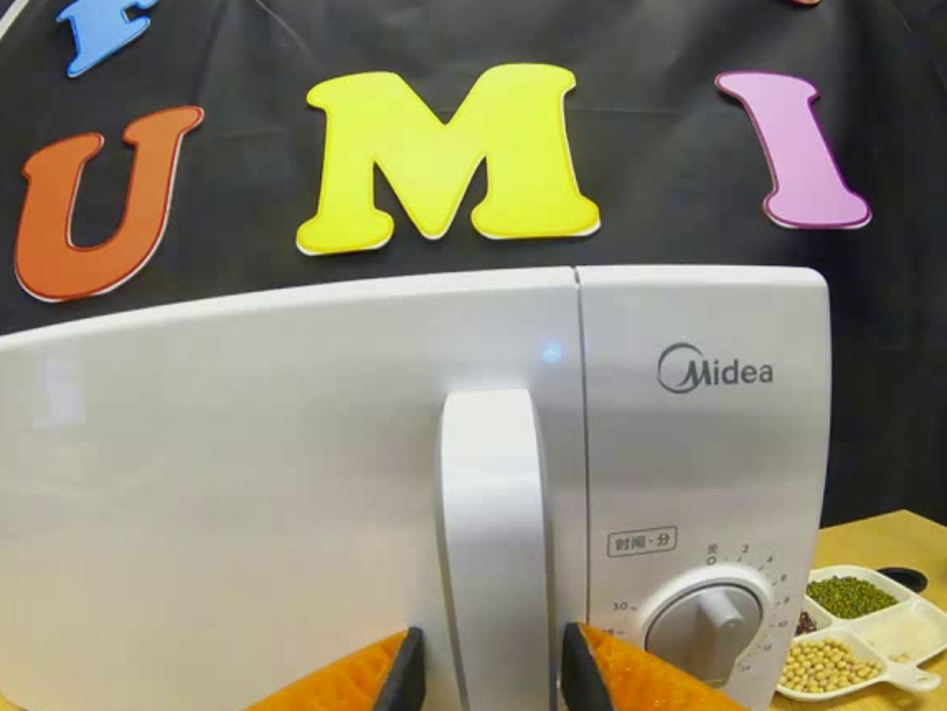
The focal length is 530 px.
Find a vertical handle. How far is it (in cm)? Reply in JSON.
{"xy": [495, 518], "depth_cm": 9.8}
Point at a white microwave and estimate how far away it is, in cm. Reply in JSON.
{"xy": [195, 502], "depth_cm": 11.8}
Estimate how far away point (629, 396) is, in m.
0.116
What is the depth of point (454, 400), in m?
0.113
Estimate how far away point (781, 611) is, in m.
0.127
